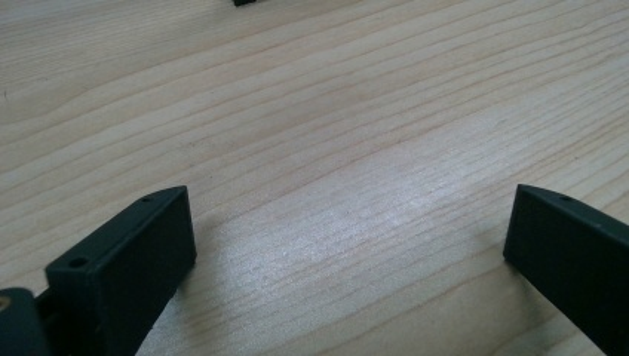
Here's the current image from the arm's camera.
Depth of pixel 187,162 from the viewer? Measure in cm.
Approximately 15.5 cm
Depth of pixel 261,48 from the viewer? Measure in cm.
Approximately 18.9 cm
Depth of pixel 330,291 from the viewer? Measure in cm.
Approximately 12.6 cm
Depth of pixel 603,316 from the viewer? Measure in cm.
Approximately 7.1 cm
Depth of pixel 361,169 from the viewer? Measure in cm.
Approximately 15.1 cm
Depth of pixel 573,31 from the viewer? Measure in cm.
Approximately 19.1 cm
